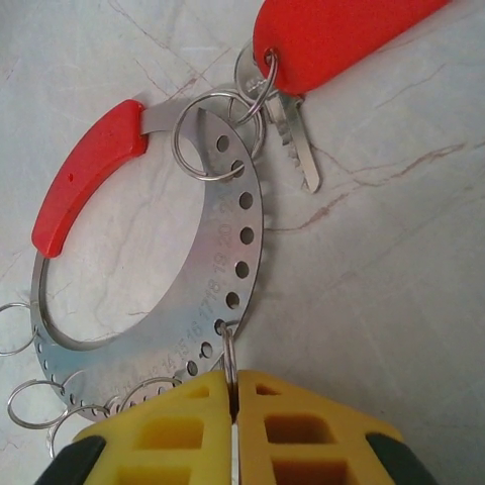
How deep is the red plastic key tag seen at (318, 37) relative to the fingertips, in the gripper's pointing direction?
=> 20 millimeters
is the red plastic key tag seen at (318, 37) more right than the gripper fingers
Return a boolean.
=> true
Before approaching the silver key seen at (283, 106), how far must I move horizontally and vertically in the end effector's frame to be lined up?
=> 11 millimeters right, 61 millimeters up
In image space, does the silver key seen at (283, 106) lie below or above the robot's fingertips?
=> above
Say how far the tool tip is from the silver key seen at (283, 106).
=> 67 millimeters
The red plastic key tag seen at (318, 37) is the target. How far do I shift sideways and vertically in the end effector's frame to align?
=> 16 millimeters right, 75 millimeters up
